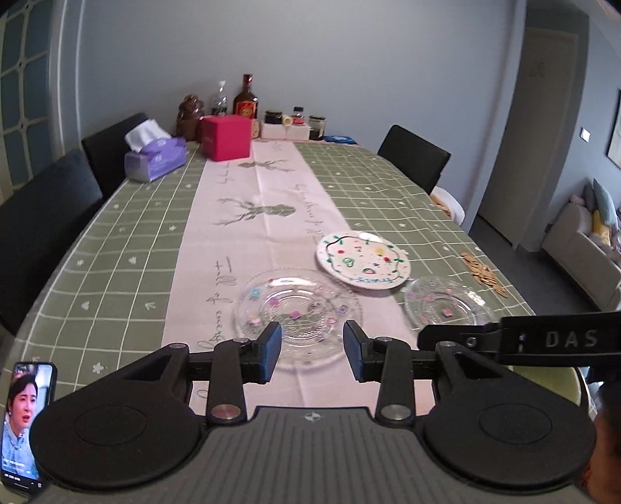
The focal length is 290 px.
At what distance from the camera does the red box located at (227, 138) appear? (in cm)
It's 75.3 centimetres away.

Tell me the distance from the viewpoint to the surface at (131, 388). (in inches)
Approximately 2.4 inches.

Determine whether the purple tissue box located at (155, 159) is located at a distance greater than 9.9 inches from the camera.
Yes

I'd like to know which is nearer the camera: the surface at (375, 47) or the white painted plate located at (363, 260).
The white painted plate located at (363, 260) is closer to the camera.

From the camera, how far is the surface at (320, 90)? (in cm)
I'd estimate 105.9 centimetres.

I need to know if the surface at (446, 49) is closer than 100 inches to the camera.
Yes

